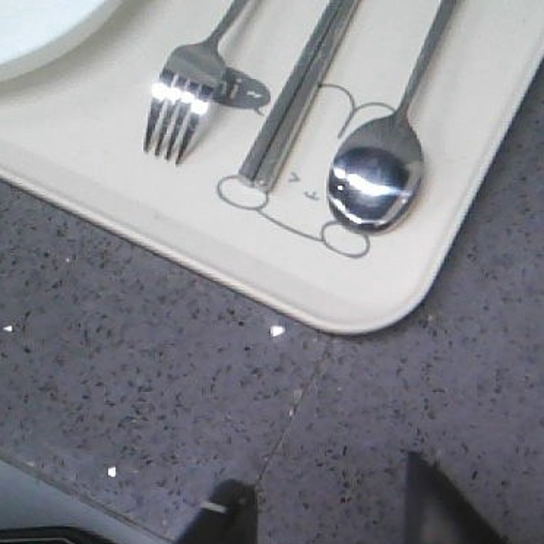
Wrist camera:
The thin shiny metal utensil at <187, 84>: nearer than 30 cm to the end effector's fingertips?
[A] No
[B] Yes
B
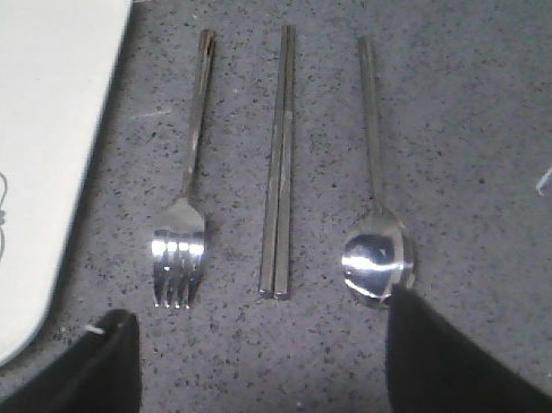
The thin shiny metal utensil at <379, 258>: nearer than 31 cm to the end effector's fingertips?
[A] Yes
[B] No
A
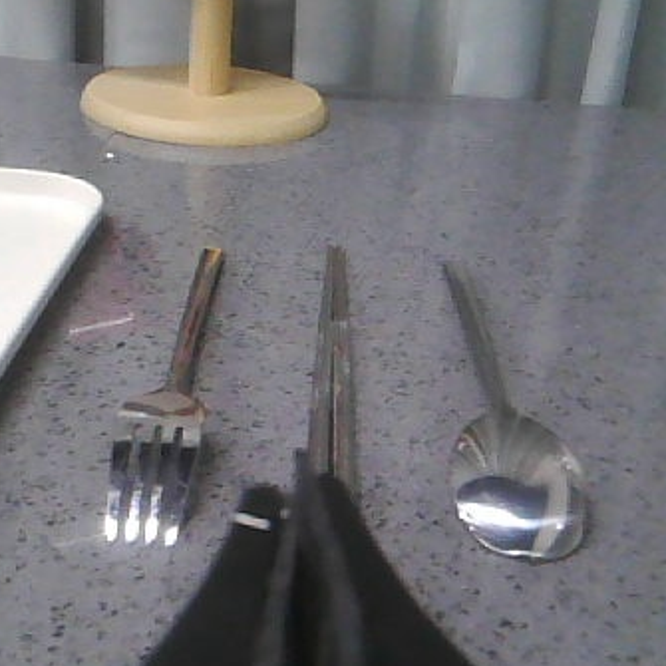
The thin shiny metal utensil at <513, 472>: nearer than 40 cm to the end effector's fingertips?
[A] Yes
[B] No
A
